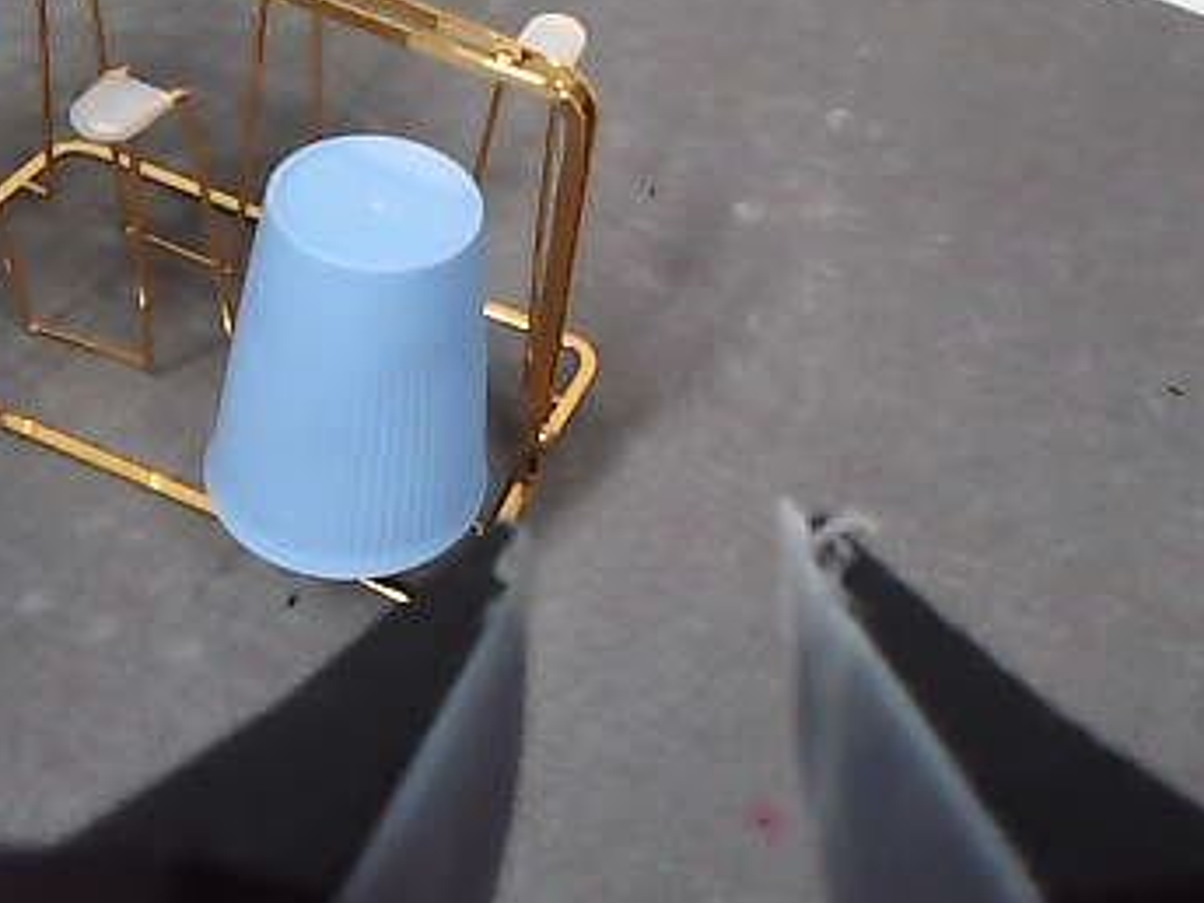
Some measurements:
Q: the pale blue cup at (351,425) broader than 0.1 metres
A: no
